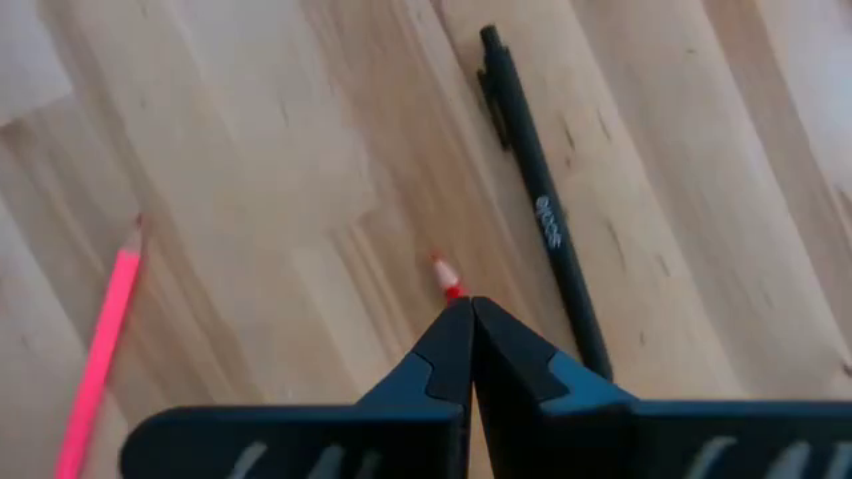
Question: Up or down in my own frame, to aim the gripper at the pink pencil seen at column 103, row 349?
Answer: down

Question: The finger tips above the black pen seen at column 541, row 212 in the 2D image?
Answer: no

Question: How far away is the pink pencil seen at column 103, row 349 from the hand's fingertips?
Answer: around 5.9 inches

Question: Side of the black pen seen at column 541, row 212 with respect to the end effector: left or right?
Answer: right

